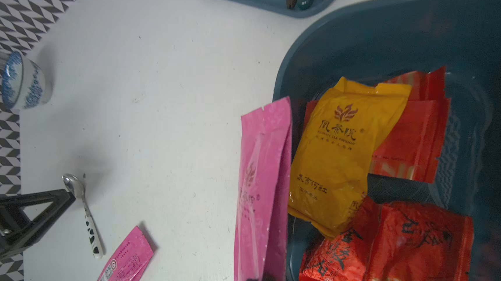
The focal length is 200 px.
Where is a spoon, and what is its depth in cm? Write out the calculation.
Position in the image: (72, 183)
Endpoints: (69, 173), (103, 255)
Span in pixels = √((103 - 69)² + (255 - 173)²) = 89 px
Physical span ≈ 16.5 cm
Distance from the camera = focal length · physical span / span in pixels = 200 · 16.5 / 89 = 37.1 cm
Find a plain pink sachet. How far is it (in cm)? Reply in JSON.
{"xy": [125, 268], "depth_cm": 29.5}
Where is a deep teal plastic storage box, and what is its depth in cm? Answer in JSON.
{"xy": [385, 37], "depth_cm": 14.1}
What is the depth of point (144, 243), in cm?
28.6
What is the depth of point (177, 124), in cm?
27.0
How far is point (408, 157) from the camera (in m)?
0.136
